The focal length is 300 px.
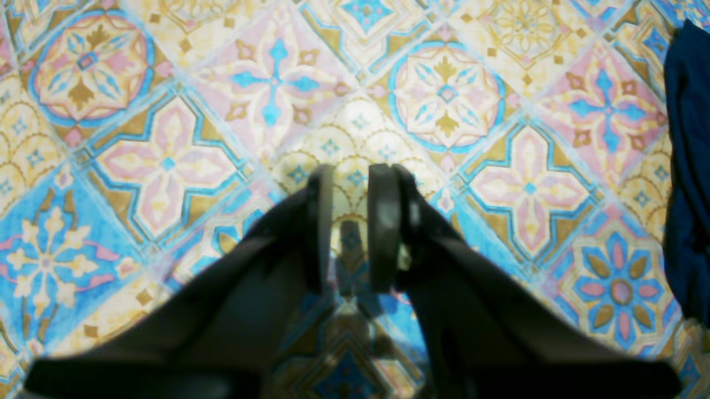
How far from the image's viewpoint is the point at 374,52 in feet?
0.721

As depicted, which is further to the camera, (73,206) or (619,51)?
(619,51)

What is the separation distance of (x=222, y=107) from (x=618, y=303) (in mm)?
301

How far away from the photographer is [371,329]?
189mm

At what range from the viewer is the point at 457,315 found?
7.1cm

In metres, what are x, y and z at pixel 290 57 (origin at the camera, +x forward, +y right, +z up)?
(0.214, -0.050, 0.104)

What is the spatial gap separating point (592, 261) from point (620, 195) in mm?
54

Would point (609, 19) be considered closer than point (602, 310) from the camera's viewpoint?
No

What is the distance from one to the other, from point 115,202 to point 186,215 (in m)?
0.044

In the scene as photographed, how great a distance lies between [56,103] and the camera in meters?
0.195

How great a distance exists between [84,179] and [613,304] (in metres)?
0.357

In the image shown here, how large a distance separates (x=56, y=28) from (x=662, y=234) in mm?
453

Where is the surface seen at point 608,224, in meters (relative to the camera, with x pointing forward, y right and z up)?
(0.212, 0.175, -0.015)

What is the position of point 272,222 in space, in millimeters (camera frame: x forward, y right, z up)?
(87, -25, -6)

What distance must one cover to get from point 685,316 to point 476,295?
254 millimetres

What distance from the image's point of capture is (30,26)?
0.669ft

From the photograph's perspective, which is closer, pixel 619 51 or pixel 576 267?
pixel 576 267

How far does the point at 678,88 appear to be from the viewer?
23.2 cm

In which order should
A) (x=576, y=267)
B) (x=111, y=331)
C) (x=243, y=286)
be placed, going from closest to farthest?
(x=243, y=286) → (x=111, y=331) → (x=576, y=267)

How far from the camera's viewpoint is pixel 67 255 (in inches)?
7.14

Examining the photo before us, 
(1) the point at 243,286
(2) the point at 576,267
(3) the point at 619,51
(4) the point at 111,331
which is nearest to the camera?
(1) the point at 243,286

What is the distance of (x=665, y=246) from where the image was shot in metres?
0.213

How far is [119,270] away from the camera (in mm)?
183
